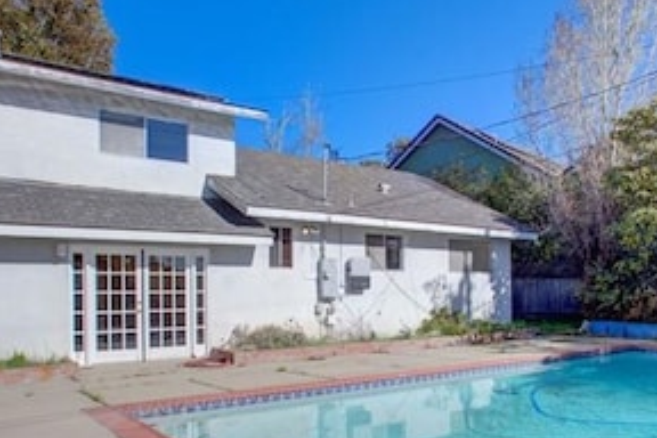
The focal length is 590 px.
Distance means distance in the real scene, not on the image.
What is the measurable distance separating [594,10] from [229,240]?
48.1 feet

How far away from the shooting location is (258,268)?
13.8m

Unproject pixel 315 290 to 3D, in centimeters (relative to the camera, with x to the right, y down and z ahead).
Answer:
(-26, 188, 1458)

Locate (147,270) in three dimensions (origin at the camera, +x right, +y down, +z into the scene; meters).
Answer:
(-3.64, 1.14, 12.17)

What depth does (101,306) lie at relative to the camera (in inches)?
459

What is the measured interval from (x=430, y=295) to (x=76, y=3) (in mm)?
16849

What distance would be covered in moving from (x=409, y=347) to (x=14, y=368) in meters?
8.43

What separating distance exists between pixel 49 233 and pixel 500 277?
1307 cm

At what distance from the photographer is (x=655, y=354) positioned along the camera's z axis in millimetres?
13121

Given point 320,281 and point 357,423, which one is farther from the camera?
point 320,281

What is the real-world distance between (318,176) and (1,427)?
39.3 feet

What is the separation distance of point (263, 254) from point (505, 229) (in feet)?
26.0

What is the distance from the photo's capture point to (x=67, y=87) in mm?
12811

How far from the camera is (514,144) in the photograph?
22.2m

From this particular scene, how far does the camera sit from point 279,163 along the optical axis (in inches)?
698

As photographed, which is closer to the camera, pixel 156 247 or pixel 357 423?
pixel 357 423

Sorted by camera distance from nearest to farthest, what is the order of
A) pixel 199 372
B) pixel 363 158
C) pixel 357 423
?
pixel 357 423 < pixel 199 372 < pixel 363 158

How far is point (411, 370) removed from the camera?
10.8 metres

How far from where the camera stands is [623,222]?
54.2 feet

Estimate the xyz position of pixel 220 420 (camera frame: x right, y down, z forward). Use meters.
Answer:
(-1.50, 2.88, 8.06)

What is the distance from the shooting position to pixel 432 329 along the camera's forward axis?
52.3 ft

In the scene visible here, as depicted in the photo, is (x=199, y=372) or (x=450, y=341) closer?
(x=199, y=372)

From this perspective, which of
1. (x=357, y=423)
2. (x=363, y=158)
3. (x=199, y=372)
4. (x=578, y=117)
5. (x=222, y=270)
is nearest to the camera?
(x=357, y=423)
